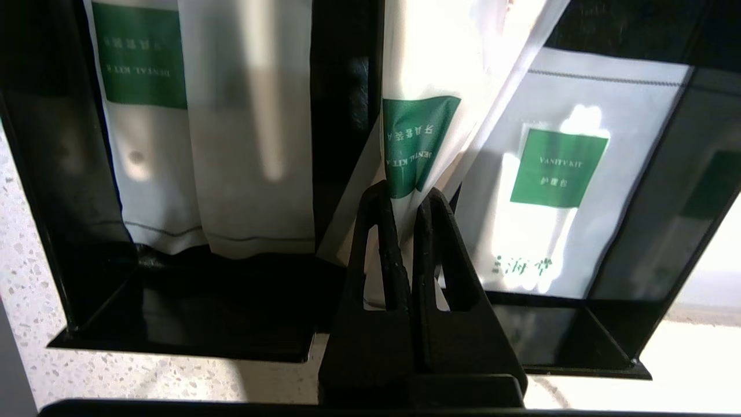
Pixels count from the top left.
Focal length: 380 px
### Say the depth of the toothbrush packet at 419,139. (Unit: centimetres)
11.9 centimetres

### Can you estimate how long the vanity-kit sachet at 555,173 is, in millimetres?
95 millimetres

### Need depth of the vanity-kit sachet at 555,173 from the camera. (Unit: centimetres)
13.7 centimetres

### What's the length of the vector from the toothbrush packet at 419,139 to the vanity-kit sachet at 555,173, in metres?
0.056 metres

